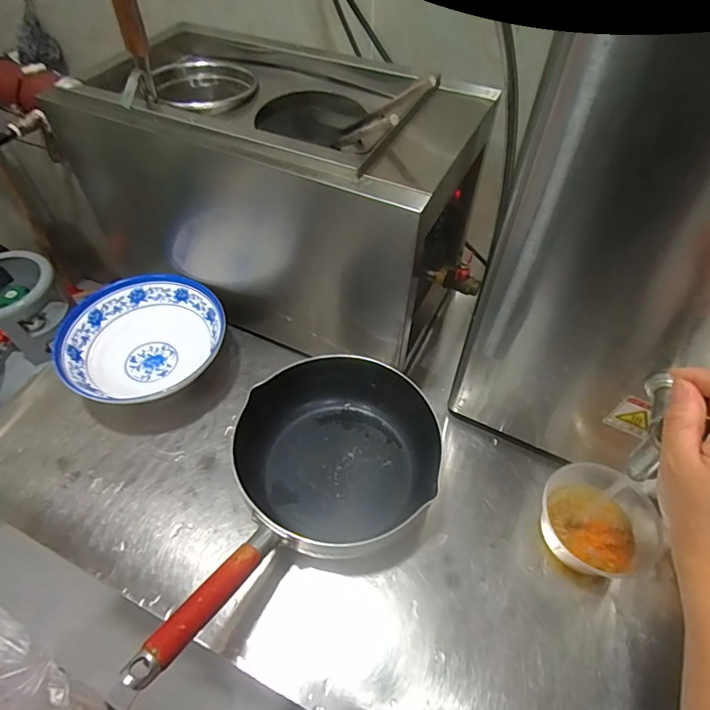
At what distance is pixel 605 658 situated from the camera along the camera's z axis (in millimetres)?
445

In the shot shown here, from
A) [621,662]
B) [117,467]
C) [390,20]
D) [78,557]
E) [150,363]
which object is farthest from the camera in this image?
[390,20]

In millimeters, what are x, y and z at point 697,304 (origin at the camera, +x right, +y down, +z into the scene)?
(465, -68, 646)

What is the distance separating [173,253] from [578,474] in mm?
601

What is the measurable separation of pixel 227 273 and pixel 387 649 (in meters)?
0.547

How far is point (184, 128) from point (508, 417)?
0.493 meters

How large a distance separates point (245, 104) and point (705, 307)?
64.7cm

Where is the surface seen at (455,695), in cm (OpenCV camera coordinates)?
(9.1, 31.0, 43.3)

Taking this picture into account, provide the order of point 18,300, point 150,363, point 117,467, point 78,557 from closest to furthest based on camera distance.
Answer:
point 78,557 < point 117,467 < point 150,363 < point 18,300

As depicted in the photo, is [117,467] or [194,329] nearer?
[117,467]

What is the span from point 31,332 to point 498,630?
0.993 metres

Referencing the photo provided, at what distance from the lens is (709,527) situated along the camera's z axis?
268mm

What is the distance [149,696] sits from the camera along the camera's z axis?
1060mm

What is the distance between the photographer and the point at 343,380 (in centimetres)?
61.3

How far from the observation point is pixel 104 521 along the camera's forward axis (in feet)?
1.725

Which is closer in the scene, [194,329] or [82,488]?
[82,488]

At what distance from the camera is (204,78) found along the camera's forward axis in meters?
0.588

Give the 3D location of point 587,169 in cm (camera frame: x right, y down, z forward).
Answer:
(31.0, -24.7, 63.4)

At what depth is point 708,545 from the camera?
0.269m

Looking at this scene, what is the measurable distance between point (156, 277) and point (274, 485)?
13.53 inches

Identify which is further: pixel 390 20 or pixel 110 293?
pixel 390 20

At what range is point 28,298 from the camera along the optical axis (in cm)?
91.1

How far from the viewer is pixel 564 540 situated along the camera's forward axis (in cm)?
49.9
